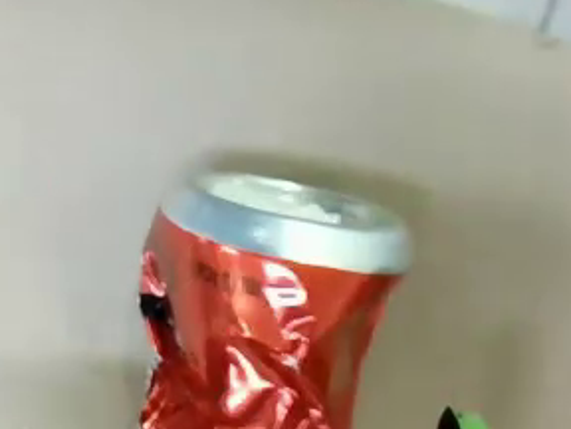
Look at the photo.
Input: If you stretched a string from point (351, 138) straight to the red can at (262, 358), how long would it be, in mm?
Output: 62 millimetres
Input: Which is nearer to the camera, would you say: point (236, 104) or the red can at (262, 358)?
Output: The red can at (262, 358)
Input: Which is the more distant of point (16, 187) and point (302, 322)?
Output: Point (16, 187)
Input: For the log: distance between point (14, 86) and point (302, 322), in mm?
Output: 91 millimetres
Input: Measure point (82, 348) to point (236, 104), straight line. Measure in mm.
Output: 70 millimetres
